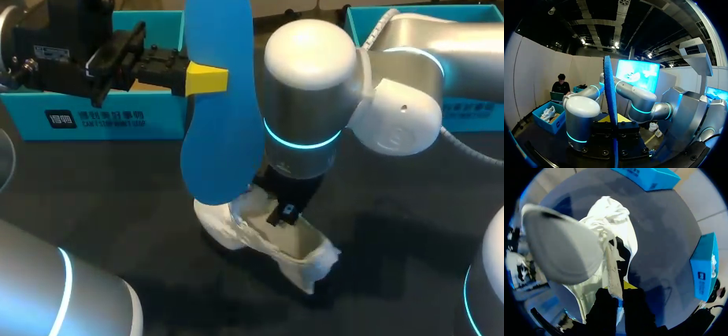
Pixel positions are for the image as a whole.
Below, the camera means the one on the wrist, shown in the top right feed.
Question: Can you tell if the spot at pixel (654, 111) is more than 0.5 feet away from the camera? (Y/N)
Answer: Y.

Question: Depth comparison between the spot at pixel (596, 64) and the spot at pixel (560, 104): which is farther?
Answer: The spot at pixel (596, 64).

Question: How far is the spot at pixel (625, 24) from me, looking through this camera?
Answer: Roughly 9.9 feet.

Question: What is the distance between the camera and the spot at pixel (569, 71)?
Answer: Roughly 8.2 feet.

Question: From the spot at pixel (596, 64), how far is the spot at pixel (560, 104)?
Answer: Roughly 5.9 feet.

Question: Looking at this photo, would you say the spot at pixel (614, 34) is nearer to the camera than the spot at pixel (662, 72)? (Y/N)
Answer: N.

